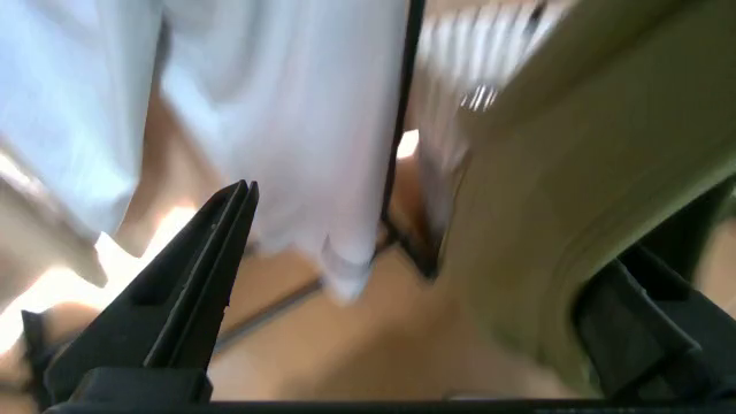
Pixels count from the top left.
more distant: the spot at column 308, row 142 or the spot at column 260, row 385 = The spot at column 260, row 385.
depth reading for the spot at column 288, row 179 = 47.1 cm.
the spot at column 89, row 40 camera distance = 34.6 cm.
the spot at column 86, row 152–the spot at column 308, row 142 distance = 28.6 cm.
